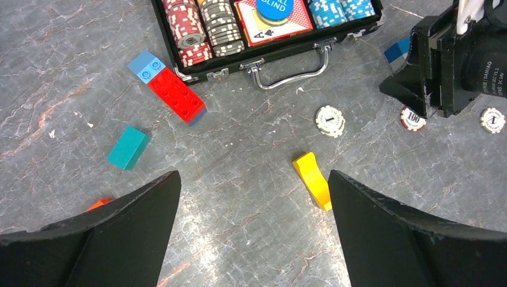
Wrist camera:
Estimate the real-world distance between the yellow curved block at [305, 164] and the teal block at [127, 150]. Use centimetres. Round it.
22
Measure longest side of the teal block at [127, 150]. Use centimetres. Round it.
5
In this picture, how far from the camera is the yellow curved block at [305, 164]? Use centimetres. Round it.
34
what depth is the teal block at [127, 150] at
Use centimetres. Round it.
31
